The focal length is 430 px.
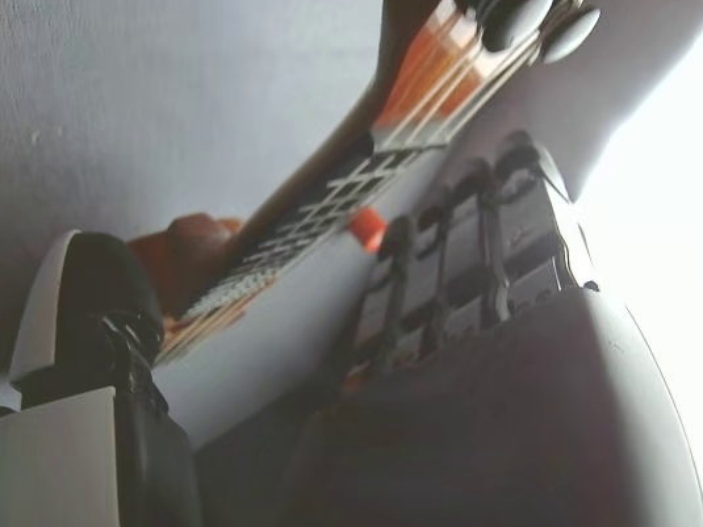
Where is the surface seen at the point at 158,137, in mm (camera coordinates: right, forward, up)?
(-83, 193, 55)

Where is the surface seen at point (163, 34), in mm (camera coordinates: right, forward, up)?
(-68, 163, 83)

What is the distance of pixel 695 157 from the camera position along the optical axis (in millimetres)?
299

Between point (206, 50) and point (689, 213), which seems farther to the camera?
point (689, 213)

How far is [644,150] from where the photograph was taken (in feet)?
1.030

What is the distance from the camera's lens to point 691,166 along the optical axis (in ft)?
0.995

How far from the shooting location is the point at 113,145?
182mm

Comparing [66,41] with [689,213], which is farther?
[689,213]

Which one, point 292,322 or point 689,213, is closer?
point 689,213

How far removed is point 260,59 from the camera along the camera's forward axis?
0.196 meters

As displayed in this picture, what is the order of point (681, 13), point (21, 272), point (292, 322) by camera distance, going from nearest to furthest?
point (21, 272) → point (681, 13) → point (292, 322)

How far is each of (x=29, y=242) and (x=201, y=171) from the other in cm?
8.0

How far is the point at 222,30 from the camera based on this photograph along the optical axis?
17.6 centimetres

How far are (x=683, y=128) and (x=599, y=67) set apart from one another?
7.5 cm

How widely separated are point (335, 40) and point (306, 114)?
0.042 metres

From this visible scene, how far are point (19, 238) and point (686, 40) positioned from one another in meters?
0.391

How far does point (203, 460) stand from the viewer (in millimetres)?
597

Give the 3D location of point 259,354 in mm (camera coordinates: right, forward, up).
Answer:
(-102, 479, -101)

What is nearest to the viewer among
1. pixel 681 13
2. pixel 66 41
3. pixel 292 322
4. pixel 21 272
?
pixel 66 41

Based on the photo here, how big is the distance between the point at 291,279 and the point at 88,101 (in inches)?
9.20

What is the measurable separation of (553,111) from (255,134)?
0.239m

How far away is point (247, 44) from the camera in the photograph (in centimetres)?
18.6

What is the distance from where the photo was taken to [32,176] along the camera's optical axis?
6.75 inches
